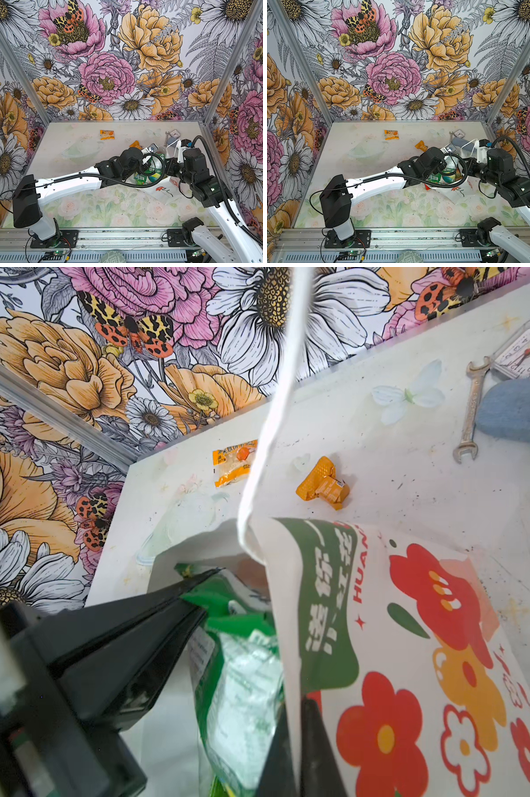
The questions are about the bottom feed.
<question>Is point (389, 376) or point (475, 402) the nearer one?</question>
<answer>point (475, 402)</answer>
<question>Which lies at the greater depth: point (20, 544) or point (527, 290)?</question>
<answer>point (20, 544)</answer>
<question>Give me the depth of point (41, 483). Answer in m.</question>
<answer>0.785</answer>
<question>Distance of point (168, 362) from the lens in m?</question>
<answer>0.651</answer>
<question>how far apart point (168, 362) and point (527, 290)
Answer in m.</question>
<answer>0.610</answer>
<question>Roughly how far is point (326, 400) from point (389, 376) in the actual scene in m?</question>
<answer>0.114</answer>
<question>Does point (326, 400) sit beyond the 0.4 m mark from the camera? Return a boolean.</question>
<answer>True</answer>
